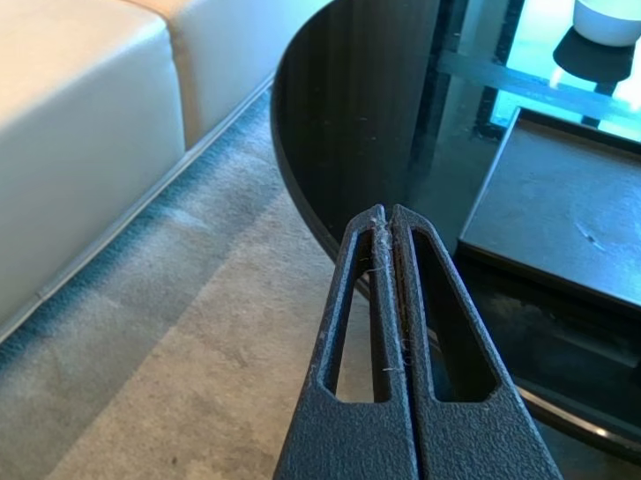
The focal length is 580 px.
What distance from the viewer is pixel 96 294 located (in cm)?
103.1

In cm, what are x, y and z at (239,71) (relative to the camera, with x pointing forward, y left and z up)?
(115.9, 16.1, 33.1)

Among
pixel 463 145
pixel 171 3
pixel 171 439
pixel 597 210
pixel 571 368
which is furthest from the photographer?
pixel 171 3

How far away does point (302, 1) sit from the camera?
4.306 ft

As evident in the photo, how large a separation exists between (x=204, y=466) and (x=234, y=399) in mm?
112

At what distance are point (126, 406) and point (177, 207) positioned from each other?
453mm

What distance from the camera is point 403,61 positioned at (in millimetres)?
762

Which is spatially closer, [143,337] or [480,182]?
[480,182]

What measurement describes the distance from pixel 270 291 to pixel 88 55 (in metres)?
0.482

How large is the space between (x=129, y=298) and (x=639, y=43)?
3.005 ft

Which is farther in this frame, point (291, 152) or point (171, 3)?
point (171, 3)

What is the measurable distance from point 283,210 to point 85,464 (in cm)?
59.3

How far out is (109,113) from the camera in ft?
2.773

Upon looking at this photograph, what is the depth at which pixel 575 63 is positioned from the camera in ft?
2.564

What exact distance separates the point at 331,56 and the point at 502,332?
453mm

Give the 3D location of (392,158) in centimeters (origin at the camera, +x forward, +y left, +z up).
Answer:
(61.6, -7.7, 8.6)

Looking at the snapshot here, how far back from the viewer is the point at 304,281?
1065 millimetres

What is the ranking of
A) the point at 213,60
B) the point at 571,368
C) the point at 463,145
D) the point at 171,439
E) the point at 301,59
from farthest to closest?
the point at 213,60, the point at 171,439, the point at 301,59, the point at 463,145, the point at 571,368

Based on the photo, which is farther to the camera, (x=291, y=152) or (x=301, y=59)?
(x=301, y=59)

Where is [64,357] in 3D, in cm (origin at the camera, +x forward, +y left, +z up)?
(93.8, 41.5, -19.2)

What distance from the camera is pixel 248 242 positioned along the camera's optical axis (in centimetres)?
113.0

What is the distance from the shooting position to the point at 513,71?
759mm

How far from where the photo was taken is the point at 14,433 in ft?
2.759
